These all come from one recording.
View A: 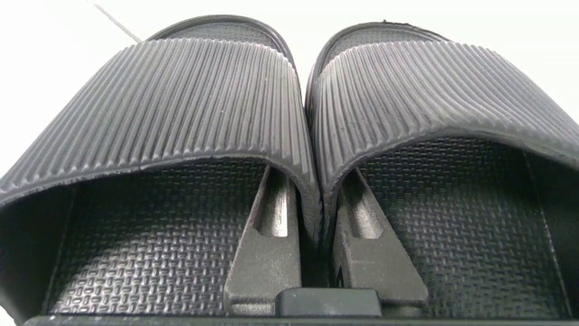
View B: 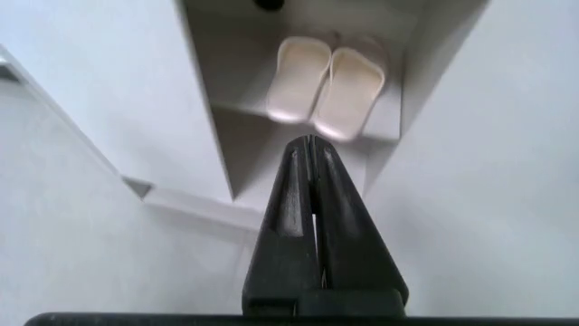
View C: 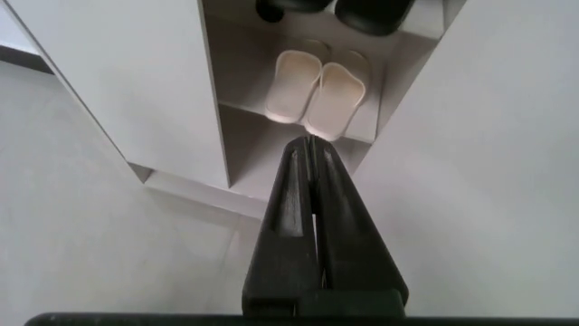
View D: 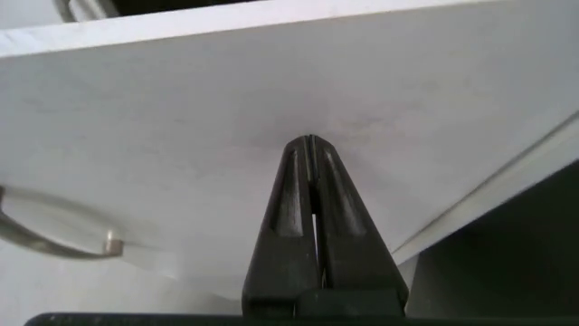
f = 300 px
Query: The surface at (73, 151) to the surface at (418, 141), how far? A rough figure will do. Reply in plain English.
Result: Approximately 158 millimetres.
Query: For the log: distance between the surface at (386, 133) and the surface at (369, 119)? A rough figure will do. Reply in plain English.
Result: Around 14 millimetres, point to point.
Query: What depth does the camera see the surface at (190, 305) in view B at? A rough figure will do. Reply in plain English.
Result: The camera is 526 millimetres from the surface at (190, 305) in view B.
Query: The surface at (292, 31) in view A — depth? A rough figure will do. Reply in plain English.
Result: 361 millimetres or so.
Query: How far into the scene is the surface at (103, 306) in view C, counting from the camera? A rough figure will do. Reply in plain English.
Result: That's 563 millimetres.
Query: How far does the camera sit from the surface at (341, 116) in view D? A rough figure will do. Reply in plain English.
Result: Roughly 122 millimetres from the viewpoint.
